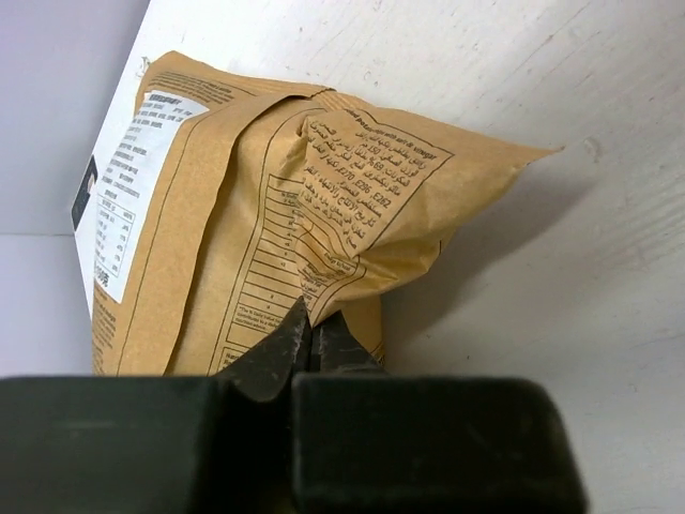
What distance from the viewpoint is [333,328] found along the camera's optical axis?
11.1 cm

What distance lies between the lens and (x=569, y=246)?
0.133 m

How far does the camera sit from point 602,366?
127 millimetres

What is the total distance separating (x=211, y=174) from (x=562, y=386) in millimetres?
139

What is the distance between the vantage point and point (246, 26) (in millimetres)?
263

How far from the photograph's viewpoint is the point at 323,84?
21.4 centimetres

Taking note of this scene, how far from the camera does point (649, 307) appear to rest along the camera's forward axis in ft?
0.390

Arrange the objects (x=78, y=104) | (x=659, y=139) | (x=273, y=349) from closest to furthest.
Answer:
1. (x=273, y=349)
2. (x=659, y=139)
3. (x=78, y=104)

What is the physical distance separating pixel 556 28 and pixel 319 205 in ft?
0.323

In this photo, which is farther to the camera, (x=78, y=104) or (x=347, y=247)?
(x=78, y=104)

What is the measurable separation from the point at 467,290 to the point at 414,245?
49 mm

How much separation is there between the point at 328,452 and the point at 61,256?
64.0 cm

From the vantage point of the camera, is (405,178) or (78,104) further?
(78,104)

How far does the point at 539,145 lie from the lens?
140 mm

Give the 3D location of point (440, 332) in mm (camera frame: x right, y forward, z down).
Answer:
(42, 166, 28)

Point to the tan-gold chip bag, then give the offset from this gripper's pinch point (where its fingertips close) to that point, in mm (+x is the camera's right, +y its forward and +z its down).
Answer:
(269, 214), offset (-17, -5, -33)

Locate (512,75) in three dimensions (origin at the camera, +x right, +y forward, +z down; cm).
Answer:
(6.3, 14.7, -6.5)

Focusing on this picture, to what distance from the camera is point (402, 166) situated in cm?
11.8
